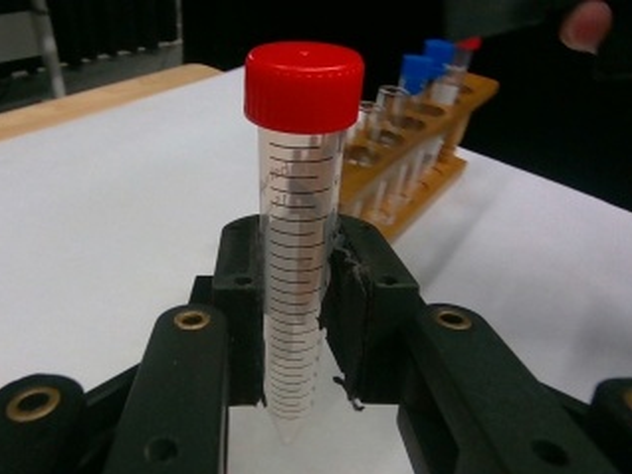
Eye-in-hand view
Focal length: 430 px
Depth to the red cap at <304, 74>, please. About 61 mm.
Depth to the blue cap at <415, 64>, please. About 249 mm.
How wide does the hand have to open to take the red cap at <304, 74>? About 18 mm.
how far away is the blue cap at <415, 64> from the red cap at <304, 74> About 220 mm.
